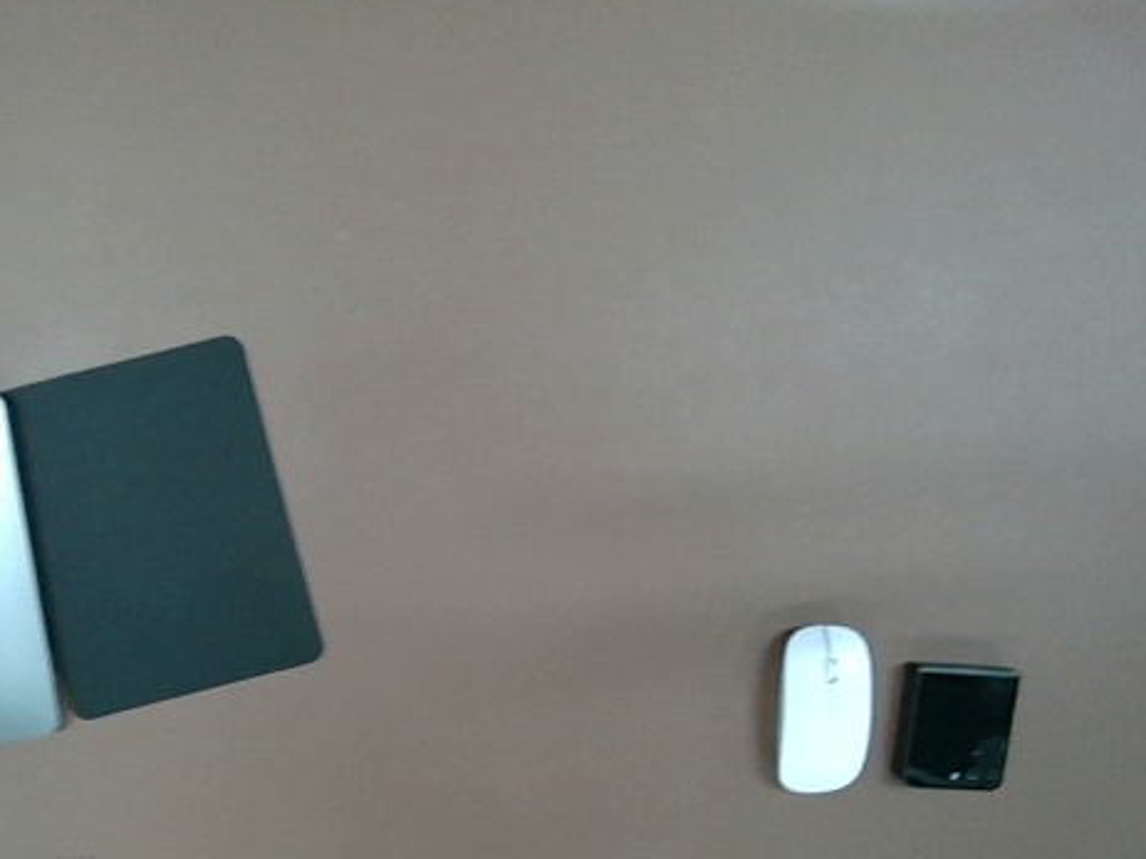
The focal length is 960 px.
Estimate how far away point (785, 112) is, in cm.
58.9
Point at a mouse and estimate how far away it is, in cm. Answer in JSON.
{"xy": [827, 704], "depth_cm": 61.3}
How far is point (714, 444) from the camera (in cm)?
61.1
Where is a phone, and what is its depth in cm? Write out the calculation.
Location: (959, 729)
Edge pixels: (947, 788), (962, 668)
Apparent size = √((962 - 947)² + (788 - 668)²) = 121 px
Real size ≈ 8.2 cm
Distance from the camera = focal length × real size / apparent size = 960 × 8.2 / 121 = 65.1 cm
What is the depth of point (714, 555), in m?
0.620
